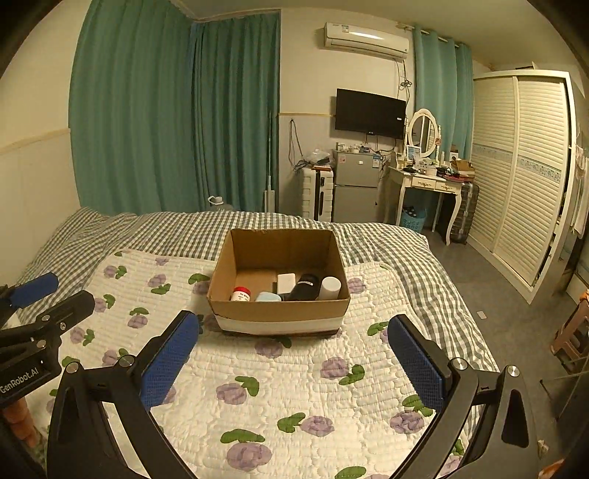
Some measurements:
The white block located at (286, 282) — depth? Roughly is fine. 467 millimetres
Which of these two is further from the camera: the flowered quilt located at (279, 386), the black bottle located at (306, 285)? the black bottle
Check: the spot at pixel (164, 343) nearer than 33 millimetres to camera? no
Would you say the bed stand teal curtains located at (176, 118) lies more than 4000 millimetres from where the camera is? no
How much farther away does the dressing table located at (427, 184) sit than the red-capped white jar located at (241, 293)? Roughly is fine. 1359 millimetres
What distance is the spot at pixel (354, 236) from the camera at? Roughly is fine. 669 millimetres
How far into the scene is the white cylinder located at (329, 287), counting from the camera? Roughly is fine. 359 millimetres
